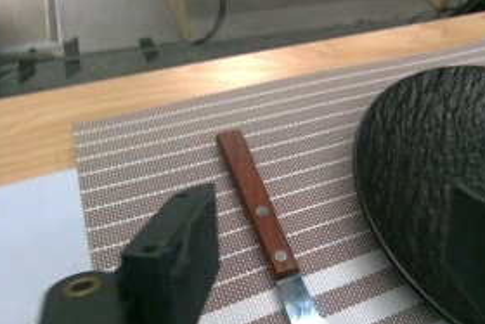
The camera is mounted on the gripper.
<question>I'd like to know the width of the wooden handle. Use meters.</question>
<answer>0.015</answer>
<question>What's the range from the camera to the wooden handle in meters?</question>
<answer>0.222</answer>
